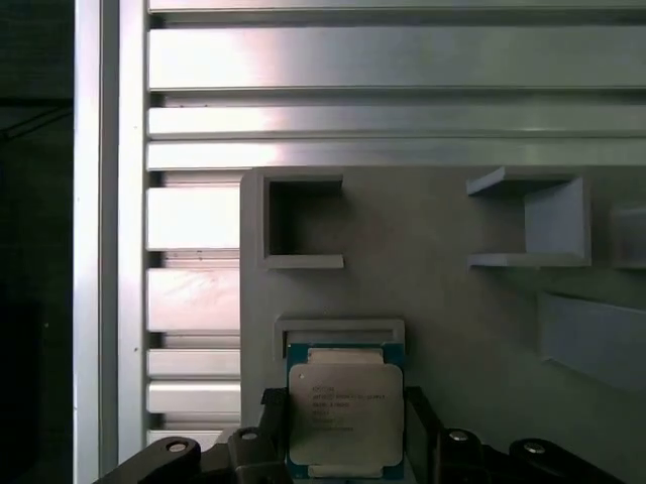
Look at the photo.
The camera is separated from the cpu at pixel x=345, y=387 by 149 mm.
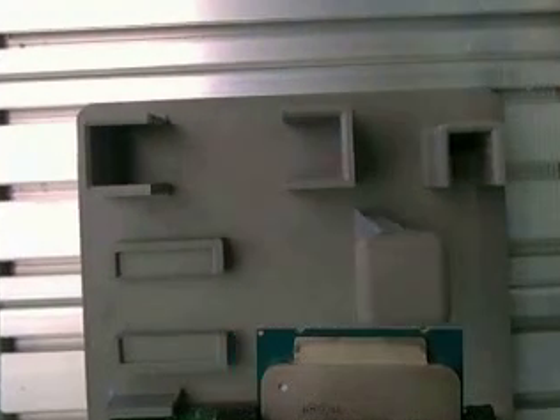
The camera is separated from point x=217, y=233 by 364 mm.
